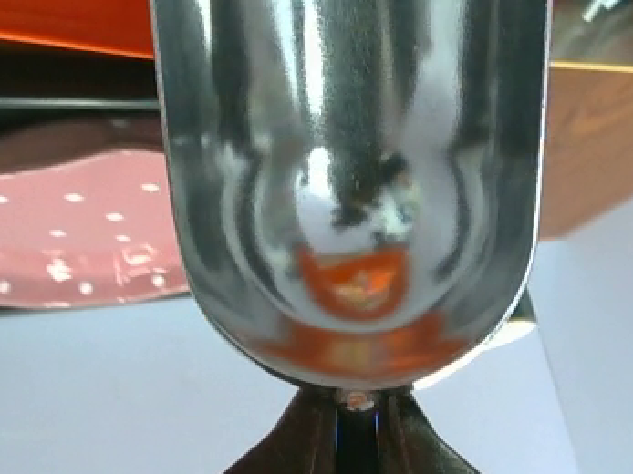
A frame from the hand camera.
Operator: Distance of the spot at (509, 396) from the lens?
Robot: Looks like 25.2 inches.
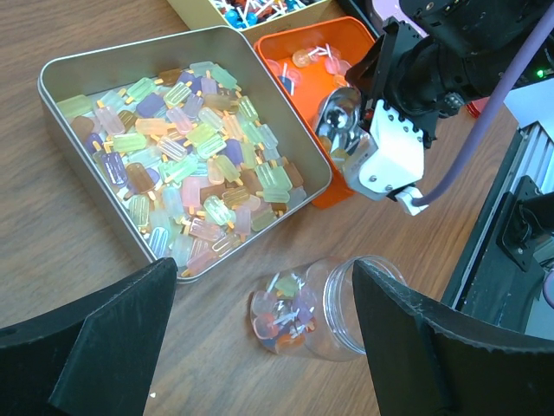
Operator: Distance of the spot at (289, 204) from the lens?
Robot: Looks like 13.7 inches.
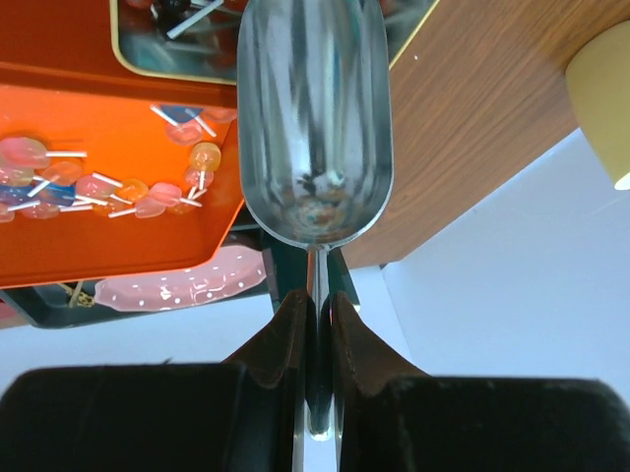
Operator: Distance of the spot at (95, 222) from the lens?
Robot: Looks like 10.7 inches.
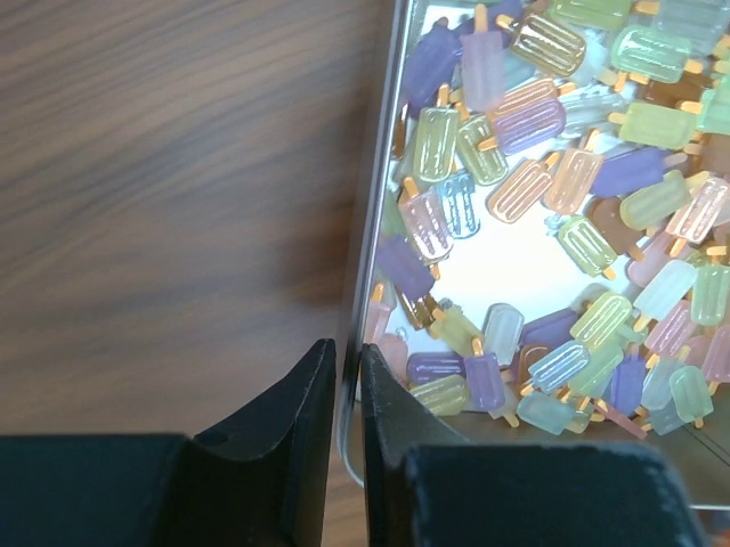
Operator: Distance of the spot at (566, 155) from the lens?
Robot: Looks like 6.9 inches.
